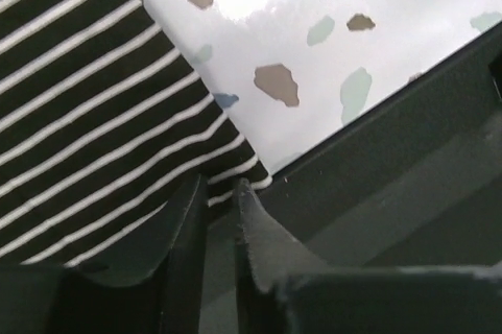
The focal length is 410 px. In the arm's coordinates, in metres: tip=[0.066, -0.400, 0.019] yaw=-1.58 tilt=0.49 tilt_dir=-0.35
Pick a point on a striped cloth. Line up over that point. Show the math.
Striped cloth: pixel (57, 119)
Going straight down, the gripper lands at: (217, 178)
Gap right in the picture: about -0.052 m
Gap up in the picture: about 0.027 m
Picture right, in the arm's axes = (cos(yaw), sin(yaw)) = (cos(-1.58), sin(-1.58)) = (-0.009, -1.000)
Picture up, in the arm's axes = (-sin(yaw), cos(yaw)) = (1.000, -0.009)
Move = gap right * picture right + gap up * picture up = -0.052 * (-0.009, -1.000) + 0.027 * (1.000, -0.009) = (0.027, 0.052) m
New position = tip + move = (0.066, -0.400) + (0.027, 0.052) = (0.093, -0.348) m
Distance to move = sqrt(0.027^2 + 0.052^2) = 0.059 m
Lined up already (within 0.02 m)? 0.059 >= 0.02, so no
